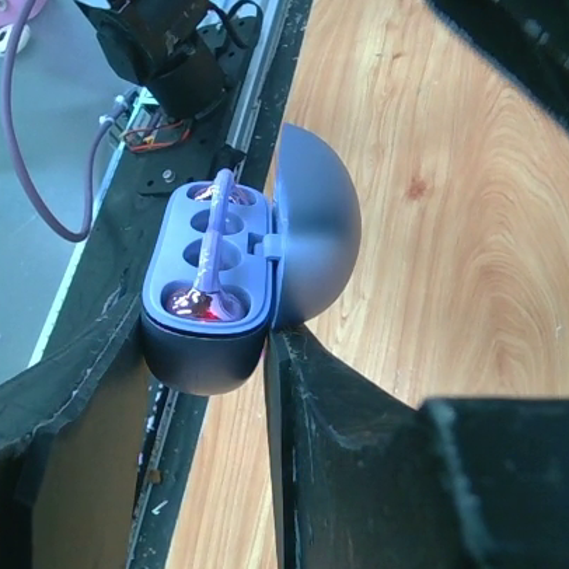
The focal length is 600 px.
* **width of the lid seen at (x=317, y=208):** 18mm
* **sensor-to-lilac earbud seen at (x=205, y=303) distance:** 120mm
